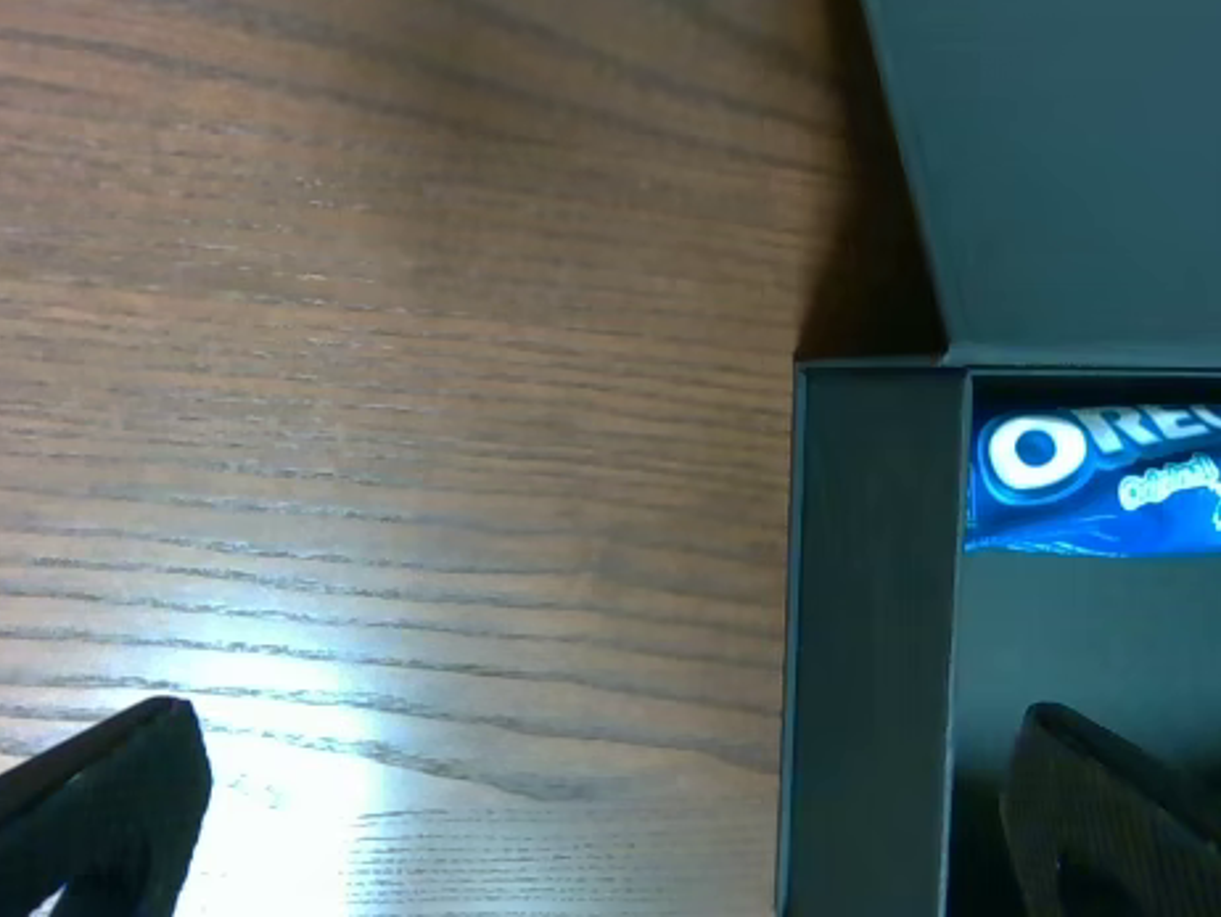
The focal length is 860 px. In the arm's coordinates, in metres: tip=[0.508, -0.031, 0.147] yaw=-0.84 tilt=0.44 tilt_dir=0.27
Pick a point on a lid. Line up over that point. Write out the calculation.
Lid: at (1164, 120)
Spot straight below the gripper: (483, 523)
Error right in the image ≈ 0.166 m
Error up in the image ≈ 0.109 m
Image right, in the arm's axes = (cos(yaw), sin(yaw)) = (cos(-0.84), sin(-0.84)) = (0.667, -0.745)
Image up, in the arm's axes = (-sin(yaw), cos(yaw)) = (0.745, 0.667)
Move = error right * image right + error up * image up = 0.166 * (0.667, -0.745) + 0.109 * (0.745, 0.667) = (0.192, -0.051) m
Goal = tip + move = (0.508, -0.031) + (0.192, -0.051) = (0.700, -0.082) m
Length of the move = sqrt(0.192^2 + (-0.051)^2) = 0.199 m
Lined up already (within 0.02 m)? 0.199 >= 0.02, so no
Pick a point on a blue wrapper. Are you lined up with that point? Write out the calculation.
Blue wrapper: at (1135, 479)
Spot straight below the gripper: (483, 523)
Error right in the image ≈ 0.173 m
Error up in the image ≈ 0.016 m
Image right, in the arm's axes = (cos(yaw), sin(yaw)) = (cos(-0.84), sin(-0.84)) = (0.667, -0.745)
Image up, in the arm's axes = (-sin(yaw), cos(yaw)) = (0.745, 0.667)
Move = error right * image right + error up * image up = 0.173 * (0.667, -0.745) + 0.016 * (0.745, 0.667) = (0.127, -0.118) m
Goal = tip + move = (0.508, -0.031) + (0.127, -0.118) = (0.635, -0.149) m
Length of the move = sqrt(0.127^2 + (-0.118)^2) = 0.173 m
Lined up (within 0.02 m)? 0.173 >= 0.02, so no
